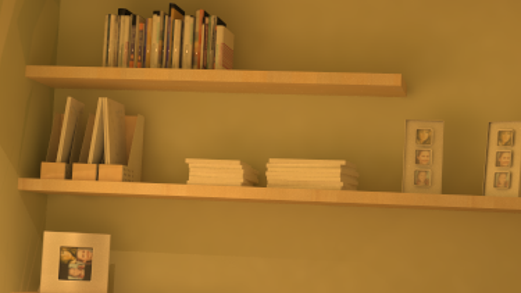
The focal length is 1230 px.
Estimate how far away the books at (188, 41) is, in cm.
442.6
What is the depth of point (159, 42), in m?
4.422
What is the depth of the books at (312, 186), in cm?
430.6
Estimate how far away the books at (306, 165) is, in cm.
432.5
